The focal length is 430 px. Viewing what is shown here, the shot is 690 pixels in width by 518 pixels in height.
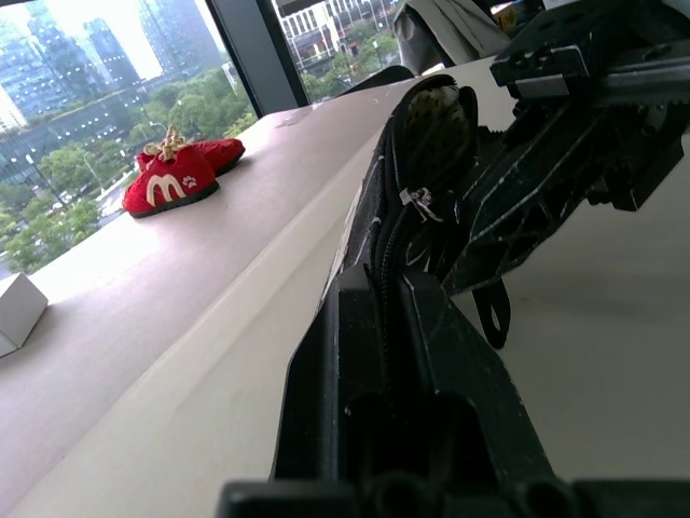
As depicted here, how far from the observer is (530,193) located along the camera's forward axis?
123mm

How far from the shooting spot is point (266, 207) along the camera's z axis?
1.318ft

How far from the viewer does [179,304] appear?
0.310 m

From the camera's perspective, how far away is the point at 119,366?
0.888ft

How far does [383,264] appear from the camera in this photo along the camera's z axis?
0.324ft

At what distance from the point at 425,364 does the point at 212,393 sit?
0.604 ft

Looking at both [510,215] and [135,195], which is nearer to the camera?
[510,215]

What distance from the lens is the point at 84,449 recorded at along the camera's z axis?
0.221 meters

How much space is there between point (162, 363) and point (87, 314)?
0.133m

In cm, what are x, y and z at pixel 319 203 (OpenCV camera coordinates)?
(-2.0, -5.0, 37.0)

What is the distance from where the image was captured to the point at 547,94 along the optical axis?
0.131m

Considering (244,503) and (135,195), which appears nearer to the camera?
(244,503)

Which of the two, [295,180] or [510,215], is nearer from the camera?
[510,215]

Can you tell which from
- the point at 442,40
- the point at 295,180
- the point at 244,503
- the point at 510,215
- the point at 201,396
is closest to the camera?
the point at 244,503

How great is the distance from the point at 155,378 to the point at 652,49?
266mm

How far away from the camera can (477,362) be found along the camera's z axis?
0.066 metres

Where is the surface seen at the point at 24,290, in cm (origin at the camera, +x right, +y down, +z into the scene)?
(-26.9, 2.4, 36.2)

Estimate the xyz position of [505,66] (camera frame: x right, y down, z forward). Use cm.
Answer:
(5.3, -6.4, 13.8)

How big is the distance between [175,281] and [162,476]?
7.02 inches

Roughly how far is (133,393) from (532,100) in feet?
0.807

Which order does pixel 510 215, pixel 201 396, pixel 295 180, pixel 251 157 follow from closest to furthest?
pixel 510 215
pixel 201 396
pixel 295 180
pixel 251 157

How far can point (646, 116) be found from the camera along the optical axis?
0.130 m

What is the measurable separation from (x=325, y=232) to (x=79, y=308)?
0.222 metres
